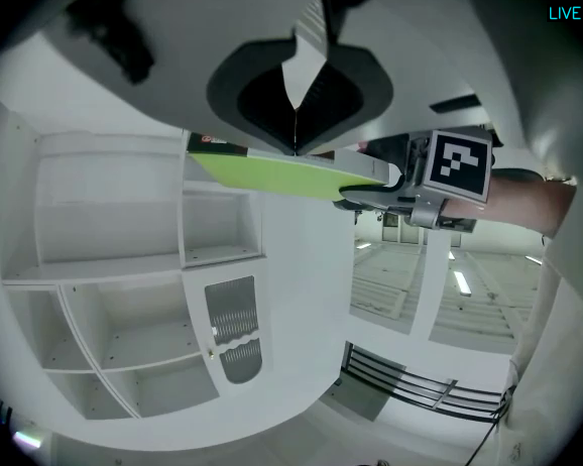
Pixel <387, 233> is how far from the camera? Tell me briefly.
Pixel <387, 233> lies at roughly 4.94 meters from the camera.

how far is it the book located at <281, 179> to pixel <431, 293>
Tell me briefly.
The book located at <281, 179> and pixel <431, 293> are 1.81 meters apart.

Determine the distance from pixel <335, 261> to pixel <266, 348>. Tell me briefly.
Between pixel <335, 261> and pixel <266, 348>, the distance is 1.04 meters.

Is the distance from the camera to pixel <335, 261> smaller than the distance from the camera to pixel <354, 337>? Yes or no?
Yes

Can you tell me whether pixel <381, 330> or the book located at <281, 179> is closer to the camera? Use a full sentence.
Of pixel <381, 330> and the book located at <281, 179>, the one in front from the camera's view is the book located at <281, 179>.

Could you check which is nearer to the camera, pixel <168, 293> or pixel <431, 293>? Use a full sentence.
Of pixel <168, 293> and pixel <431, 293>, the shallower in depth is pixel <168, 293>.

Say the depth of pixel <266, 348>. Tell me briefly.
Looking through the camera, pixel <266, 348> is about 0.61 meters away.

